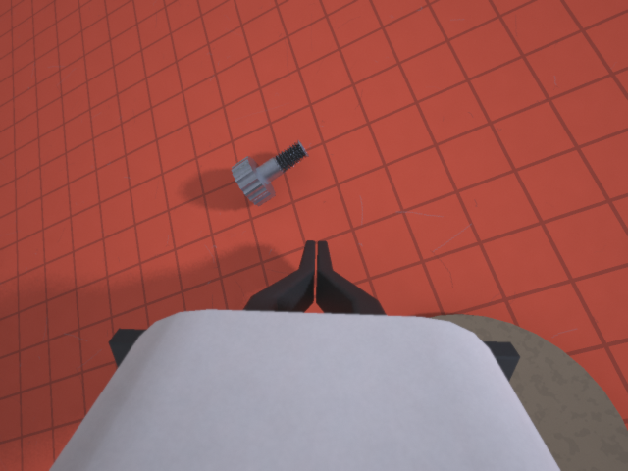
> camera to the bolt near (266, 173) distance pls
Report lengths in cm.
About 15.8 centimeters from the camera.
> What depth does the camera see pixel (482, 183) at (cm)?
Pixel (482, 183) sits about 14.3 centimeters away.
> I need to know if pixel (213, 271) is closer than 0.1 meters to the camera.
no
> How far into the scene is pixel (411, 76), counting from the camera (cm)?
The camera is 16.3 centimeters from pixel (411, 76).
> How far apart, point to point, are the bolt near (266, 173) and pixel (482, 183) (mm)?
Around 100 millimeters.
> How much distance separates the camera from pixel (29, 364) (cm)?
Pixel (29, 364) sits about 20.0 centimeters away.
